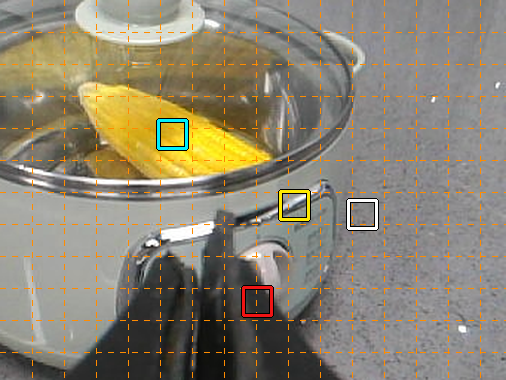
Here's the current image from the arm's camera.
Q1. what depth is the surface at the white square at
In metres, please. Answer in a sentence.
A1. Measured from the camera, the surface at the white square is 0.541 m away.

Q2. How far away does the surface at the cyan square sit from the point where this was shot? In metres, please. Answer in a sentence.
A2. The camera's distance to the surface at the cyan square comes out to 0.408 m.

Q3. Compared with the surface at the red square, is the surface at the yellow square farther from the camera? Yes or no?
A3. Yes

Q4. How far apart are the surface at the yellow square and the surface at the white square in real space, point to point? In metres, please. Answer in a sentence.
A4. The distance of the surface at the yellow square from the surface at the white square is about 0.199 m.

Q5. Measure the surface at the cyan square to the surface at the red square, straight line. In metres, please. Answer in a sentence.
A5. The 3D distance between the surface at the cyan square and the surface at the red square comes to 0.311 m.

